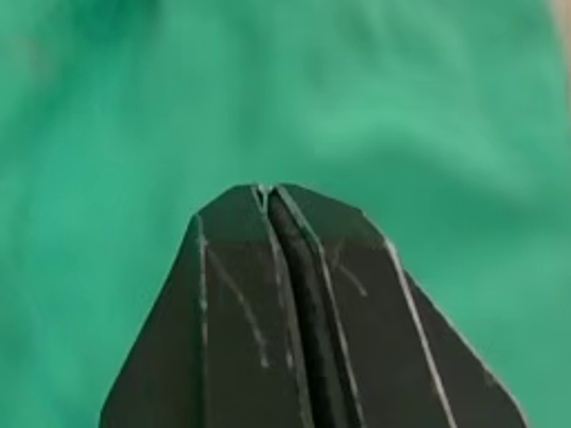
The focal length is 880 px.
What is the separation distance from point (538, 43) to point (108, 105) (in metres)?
0.130

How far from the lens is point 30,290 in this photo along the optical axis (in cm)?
16.0

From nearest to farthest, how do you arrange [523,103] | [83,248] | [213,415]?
1. [213,415]
2. [83,248]
3. [523,103]

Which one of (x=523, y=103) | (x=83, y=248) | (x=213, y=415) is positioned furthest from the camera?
(x=523, y=103)

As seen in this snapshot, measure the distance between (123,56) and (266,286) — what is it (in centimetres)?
15.0

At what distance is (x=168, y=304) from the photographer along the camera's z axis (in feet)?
0.237

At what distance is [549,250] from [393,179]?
39 mm

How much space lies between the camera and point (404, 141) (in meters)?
0.215

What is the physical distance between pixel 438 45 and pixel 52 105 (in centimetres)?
11.0

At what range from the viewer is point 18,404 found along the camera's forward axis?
14.8 cm

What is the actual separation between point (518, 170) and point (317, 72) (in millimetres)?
54

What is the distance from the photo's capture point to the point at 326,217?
0.084 metres

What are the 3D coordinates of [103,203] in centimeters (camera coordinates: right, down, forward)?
(-3.8, -0.2, 18.0)

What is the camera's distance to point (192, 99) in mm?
207

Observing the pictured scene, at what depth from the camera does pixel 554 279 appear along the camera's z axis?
20.8 cm

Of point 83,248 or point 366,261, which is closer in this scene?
point 366,261

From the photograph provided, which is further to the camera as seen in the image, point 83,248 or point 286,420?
point 83,248

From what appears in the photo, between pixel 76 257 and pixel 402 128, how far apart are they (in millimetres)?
89

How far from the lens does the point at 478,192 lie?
21.3 cm

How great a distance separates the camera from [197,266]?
0.073 meters

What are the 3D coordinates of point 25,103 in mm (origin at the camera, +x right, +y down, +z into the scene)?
(-58, -24, 188)

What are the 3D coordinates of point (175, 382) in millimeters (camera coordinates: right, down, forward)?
(-8, 12, 65)
